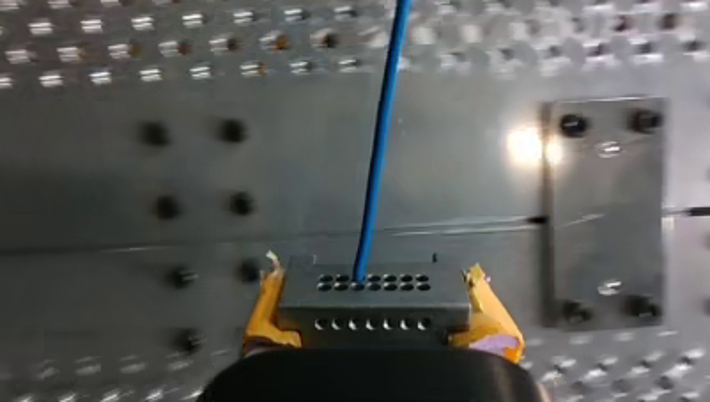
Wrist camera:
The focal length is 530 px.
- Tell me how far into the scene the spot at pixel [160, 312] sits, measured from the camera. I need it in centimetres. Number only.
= 23.3
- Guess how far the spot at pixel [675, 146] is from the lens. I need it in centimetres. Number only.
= 22.6
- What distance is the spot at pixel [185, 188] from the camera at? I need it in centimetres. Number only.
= 22.5
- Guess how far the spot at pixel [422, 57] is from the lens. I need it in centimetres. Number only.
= 21.9
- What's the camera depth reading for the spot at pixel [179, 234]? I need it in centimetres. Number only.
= 22.8
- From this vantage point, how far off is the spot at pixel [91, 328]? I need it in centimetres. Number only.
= 23.4
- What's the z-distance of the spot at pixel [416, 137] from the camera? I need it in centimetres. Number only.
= 22.4
